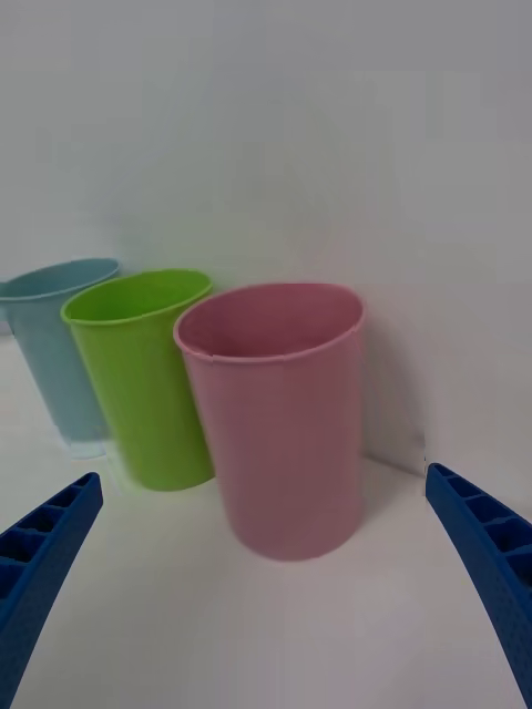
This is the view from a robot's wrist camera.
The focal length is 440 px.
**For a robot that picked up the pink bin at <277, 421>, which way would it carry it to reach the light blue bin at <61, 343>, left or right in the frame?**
left

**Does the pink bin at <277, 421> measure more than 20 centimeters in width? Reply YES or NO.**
NO

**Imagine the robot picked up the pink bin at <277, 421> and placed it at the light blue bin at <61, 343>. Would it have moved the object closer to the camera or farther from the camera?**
farther

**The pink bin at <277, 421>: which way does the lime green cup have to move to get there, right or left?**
right

